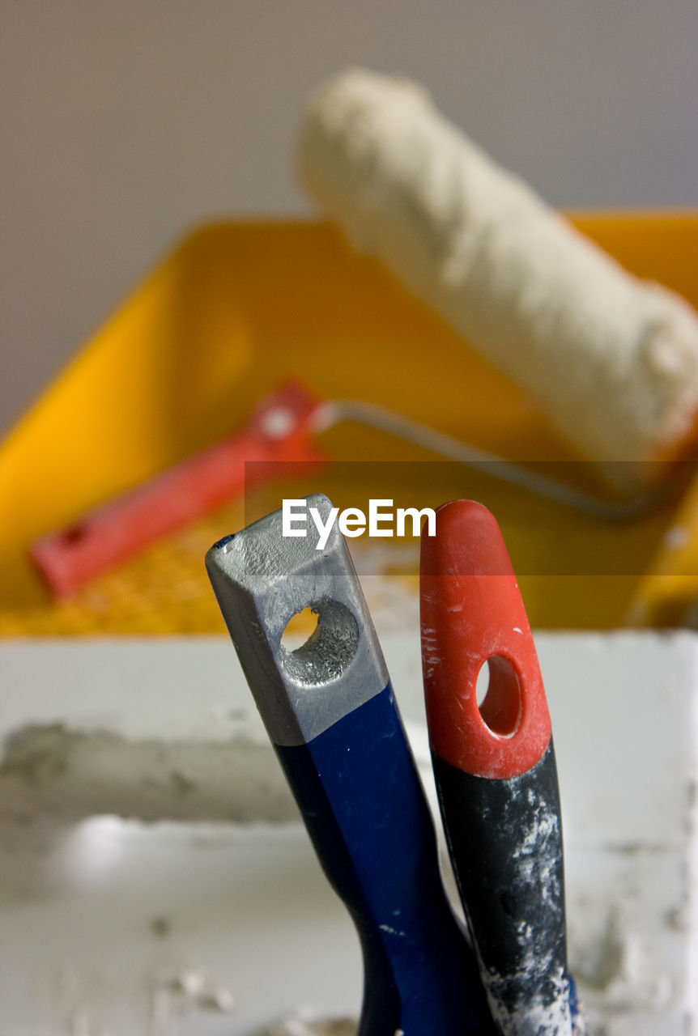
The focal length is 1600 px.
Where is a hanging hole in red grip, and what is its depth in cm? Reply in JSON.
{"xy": [499, 696], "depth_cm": 31.1}
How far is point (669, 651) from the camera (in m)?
0.436
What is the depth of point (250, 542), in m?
0.282
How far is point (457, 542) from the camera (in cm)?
29.7
